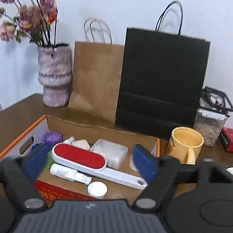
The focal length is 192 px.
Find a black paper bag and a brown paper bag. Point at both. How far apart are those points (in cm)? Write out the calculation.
Black paper bag: pixel (162, 81), depth ≈ 52.8 cm
Brown paper bag: pixel (94, 78), depth ≈ 67.6 cm
Gap across the image ≈ 19.7 cm
Depth gap = 67.6 - 52.8 = 14.8 cm
Straight-line distance = sqrt(gap across the image^2 + depth gap^2) = sqrt(19.7^2 + 14.8^2) = 24.6 cm
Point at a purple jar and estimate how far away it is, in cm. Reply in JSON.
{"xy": [52, 137], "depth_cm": 53.4}
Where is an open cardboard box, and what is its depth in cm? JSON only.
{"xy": [89, 128], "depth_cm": 52.1}
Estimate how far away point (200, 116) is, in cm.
51.2
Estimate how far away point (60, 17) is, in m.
0.715
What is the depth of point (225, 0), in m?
0.428
